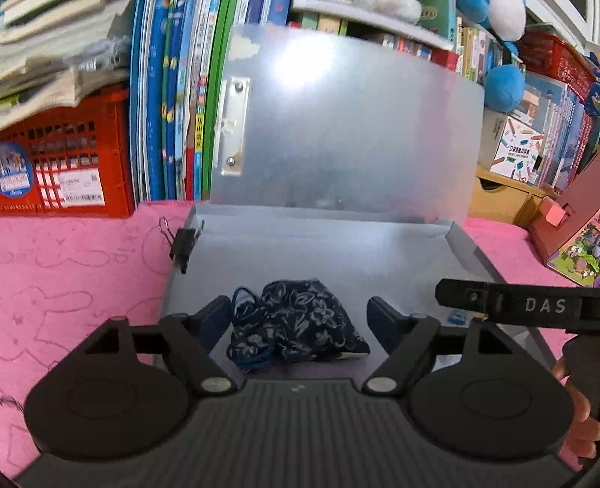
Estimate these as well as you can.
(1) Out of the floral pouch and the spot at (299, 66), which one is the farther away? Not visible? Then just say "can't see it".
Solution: Checking the floral pouch against the spot at (299, 66), the farther from the camera turns out to be the spot at (299, 66).
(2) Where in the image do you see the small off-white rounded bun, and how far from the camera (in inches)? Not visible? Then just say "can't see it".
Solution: can't see it
